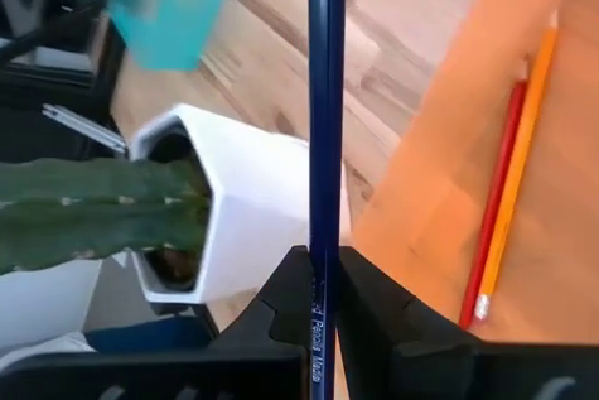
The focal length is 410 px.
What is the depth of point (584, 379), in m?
0.035
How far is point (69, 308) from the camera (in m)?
3.365
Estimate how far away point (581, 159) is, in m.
0.217
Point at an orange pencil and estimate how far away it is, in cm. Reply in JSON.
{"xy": [539, 75], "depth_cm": 22.7}
